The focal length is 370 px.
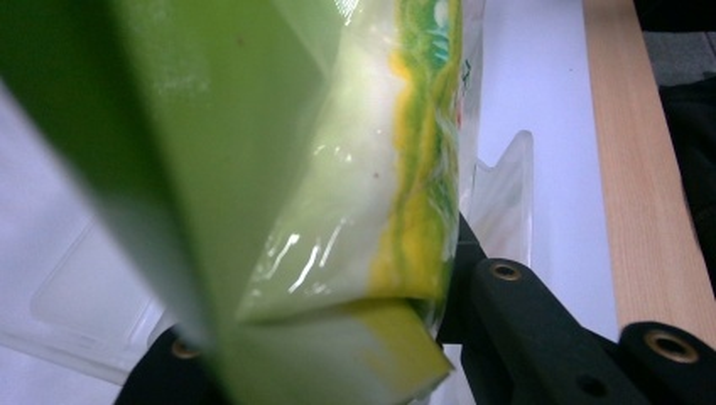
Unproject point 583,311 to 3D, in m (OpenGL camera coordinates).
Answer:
(0.122, -0.059, -0.197)

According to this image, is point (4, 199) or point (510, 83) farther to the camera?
point (510, 83)

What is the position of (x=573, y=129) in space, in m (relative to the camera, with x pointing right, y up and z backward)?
(0.160, 0.055, -0.271)

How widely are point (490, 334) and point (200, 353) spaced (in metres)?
0.050

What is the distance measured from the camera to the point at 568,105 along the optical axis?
28.6 centimetres

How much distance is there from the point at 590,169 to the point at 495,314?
23.3 cm

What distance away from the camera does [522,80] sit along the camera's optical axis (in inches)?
11.98

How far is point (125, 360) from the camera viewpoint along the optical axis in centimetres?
18.9

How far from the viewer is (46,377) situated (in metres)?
0.187

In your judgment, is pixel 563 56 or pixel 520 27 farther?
pixel 520 27

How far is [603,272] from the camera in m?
0.208

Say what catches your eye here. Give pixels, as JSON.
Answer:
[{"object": "packet", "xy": [338, 169]}]

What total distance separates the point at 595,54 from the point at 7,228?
0.489 meters

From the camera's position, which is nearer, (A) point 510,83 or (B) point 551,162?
(B) point 551,162

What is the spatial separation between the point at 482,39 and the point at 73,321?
372 mm

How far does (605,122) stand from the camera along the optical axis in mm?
303

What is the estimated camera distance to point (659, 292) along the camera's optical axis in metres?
0.219

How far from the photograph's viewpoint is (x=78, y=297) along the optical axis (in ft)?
0.670
